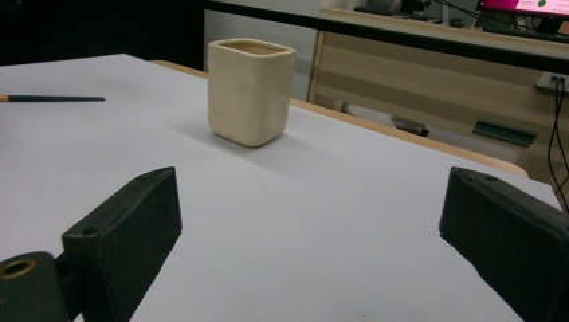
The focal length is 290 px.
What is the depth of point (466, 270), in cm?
21.6
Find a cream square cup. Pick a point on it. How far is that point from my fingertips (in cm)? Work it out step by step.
Where the fingertips would meet: at (306, 178), depth ≈ 11.2 cm
Cream square cup: at (250, 63), depth ≈ 28.7 cm
Forward = object depth − fingertip depth = 28.7 − 11.2 = 17.5 cm
Right of the fingertips ≈ -4.2 cm
Down from the fingertips ≈ -10.3 cm
Total distance = √(forward² + right² + down²) = √(17.5² + (-4.2)² + (-10.3)²) = 20.7 cm
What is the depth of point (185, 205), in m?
0.242
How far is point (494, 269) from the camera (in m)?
0.075
